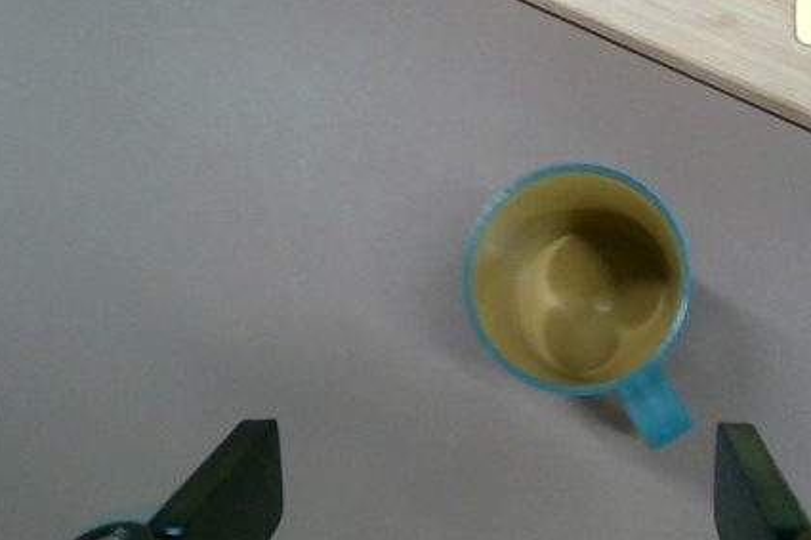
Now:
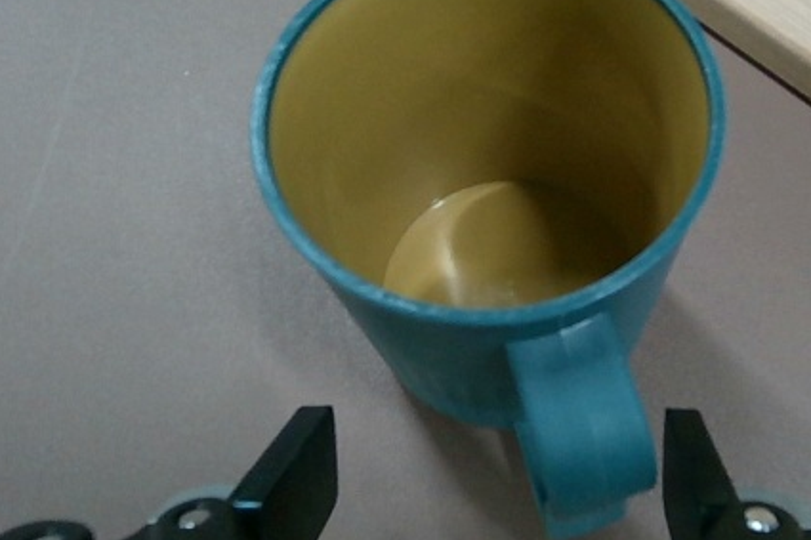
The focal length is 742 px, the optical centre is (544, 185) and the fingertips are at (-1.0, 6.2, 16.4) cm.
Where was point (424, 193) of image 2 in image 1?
[524, 262]
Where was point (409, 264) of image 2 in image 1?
[530, 306]
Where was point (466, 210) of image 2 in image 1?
[551, 260]
